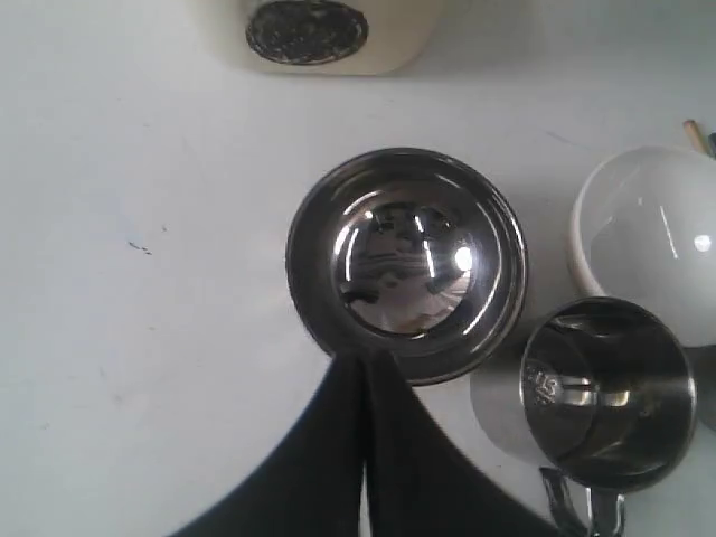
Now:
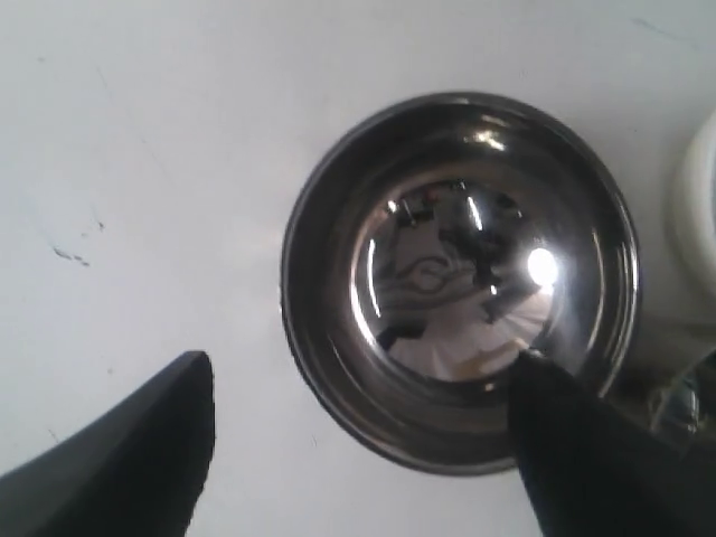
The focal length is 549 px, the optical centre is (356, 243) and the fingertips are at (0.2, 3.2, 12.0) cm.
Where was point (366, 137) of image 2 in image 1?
[353, 168]
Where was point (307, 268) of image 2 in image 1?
[305, 243]
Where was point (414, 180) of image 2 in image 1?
[382, 197]
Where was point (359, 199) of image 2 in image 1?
[346, 208]
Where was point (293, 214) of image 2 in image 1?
[300, 208]
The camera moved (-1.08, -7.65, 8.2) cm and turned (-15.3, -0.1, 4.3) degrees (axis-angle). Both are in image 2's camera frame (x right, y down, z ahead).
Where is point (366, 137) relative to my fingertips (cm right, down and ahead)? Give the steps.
Same point in image 1: (353, 168)
Lens distortion: small
Corrected for the turn = (353, 168) rotated by (15.3, 0.1, -4.3) degrees = (342, 10)
Shift in y = 10 - 137 = -127 px
Pixels from centre = 10 - 243 = -233 px
Depth = (focal length * move down - pixels from centre * move ahead) / shift = (549 * (-7.65) - (-233) * 8.2) / (-127) = (-4199.85 - (-1910.6)) / (-127) = -2289.25 / (-127) = 18.0 cm
Right of the camera = (x - centre x) * depth / focal length = (366 - 356) * 18.0 / 549 = 0.3 cm
Down from the camera = (y - centre y) * depth / focal length = (137 - 243) * 18.0 / 549 = -3.5 cm
Offset = (right, down, depth) - fingertips = (0.3, -3.5, 18.0) - (0.2, 3.2, 12.0) = (0.1, -6.7, 6.0) cm
Is that point where the fingertips would close? no
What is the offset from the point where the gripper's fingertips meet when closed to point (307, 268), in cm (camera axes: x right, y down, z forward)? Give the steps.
Same point in image 1: (305, 243)
Lens distortion: small
Corrected for the turn = (305, 243) rotated by (15.3, 0.1, -4.3) degrees = (299, 97)
Shift in y = 97 - 268 = -171 px
Pixels from centre = 97 - 243 = -146 px
Depth = (focal length * move down - pixels from centre * move ahead) / shift = (549 * (-7.65) - (-146) * 8.2) / (-171) = (-4199.85 - (-1197.2)) / (-171) = -3002.65 / (-171) = 17.6 cm
Right of the camera = (x - centre x) * depth / focal length = (307 - 356) * 17.6 / 549 = -1.6 cm
Down from the camera = (y - centre y) * depth / focal length = (268 - 243) * 17.6 / 549 = 0.8 cm
Offset = (right, down, depth) - fingertips = (-1.6, 0.8, 17.6) - (0.2, 3.2, 12.0) = (-1.8, -2.4, 5.6) cm
Is that point where the fingertips would close? no
